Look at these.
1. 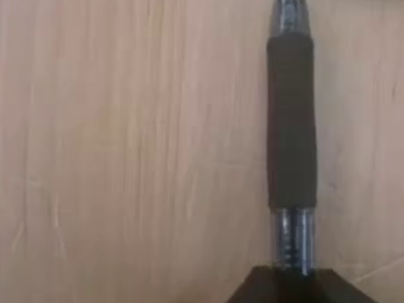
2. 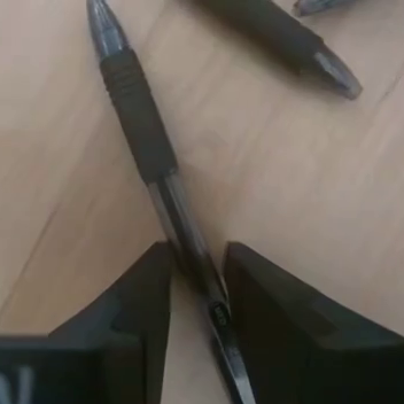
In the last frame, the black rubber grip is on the left.
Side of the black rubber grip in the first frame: right.
